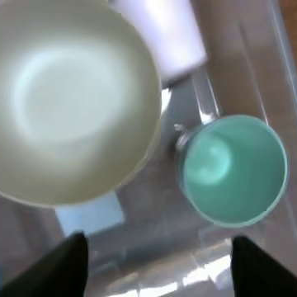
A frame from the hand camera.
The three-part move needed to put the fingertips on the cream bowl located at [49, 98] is 111mm to the left, 1mm up and 191mm forward.
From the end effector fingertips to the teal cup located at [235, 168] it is 194mm.
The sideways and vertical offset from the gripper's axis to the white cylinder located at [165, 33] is 3mm to the right and 61mm up.
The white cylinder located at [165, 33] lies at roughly 231mm from the camera.
